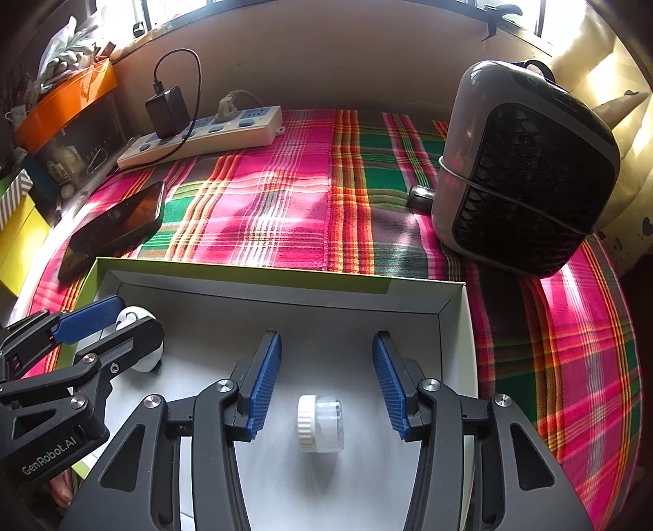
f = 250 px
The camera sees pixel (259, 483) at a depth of 4 inches.
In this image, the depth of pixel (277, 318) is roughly 5 inches.
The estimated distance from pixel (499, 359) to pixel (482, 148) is 5 inches.
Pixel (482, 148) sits 4 inches from the camera.
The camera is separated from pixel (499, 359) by 5 inches.
